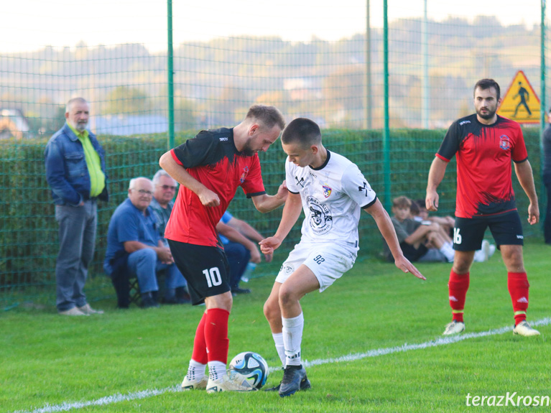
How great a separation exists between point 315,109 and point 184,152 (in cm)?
1408

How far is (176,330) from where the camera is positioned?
49.4ft

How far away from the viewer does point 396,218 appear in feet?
81.4

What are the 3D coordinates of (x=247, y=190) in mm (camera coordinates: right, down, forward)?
(-213, -120, 11070)

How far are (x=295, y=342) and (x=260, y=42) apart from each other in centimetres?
1254

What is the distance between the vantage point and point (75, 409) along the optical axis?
9.27 m

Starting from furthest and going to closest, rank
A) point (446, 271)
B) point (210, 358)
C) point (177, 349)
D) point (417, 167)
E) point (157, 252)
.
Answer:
point (417, 167)
point (446, 271)
point (157, 252)
point (177, 349)
point (210, 358)

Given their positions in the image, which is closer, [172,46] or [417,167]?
[172,46]

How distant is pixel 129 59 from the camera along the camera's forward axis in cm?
1872

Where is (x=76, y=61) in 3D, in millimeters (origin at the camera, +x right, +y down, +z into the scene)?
(-2522, -1839, 18469)

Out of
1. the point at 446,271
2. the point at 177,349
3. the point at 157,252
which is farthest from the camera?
the point at 446,271

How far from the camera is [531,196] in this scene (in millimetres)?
13859

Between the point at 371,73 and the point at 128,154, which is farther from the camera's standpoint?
the point at 371,73

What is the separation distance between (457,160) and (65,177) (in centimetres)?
519

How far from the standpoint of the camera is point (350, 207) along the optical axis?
33.2 feet

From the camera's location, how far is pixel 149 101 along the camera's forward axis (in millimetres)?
19484

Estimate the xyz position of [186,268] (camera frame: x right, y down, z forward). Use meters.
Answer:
(-0.62, 0.43, 10.12)

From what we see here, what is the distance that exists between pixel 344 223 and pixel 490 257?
16.6 meters

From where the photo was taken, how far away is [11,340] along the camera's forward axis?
568 inches

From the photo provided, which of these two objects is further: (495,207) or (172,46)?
(172,46)

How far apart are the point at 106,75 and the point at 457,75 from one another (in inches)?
429

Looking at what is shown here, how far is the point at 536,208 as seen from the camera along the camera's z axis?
1393 centimetres

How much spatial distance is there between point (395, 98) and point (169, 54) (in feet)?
23.0
